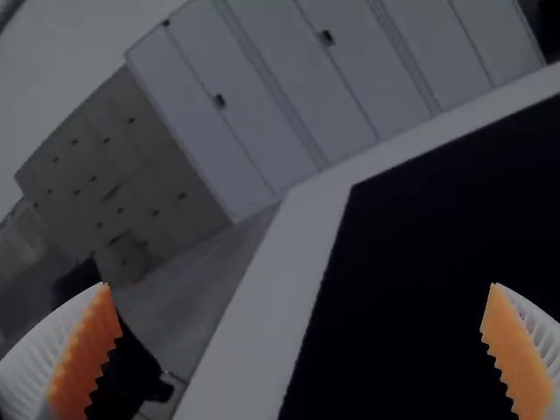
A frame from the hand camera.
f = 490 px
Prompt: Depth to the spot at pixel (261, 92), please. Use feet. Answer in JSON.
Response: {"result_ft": 11.9}

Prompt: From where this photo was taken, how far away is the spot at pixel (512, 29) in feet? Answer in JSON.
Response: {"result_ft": 9.7}

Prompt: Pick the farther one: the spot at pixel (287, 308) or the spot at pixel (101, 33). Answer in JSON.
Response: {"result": "spot at pixel (101, 33)"}

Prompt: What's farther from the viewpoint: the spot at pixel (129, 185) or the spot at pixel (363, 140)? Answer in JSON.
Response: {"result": "spot at pixel (129, 185)"}

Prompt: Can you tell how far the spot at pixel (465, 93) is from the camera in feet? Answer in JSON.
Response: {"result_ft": 10.8}

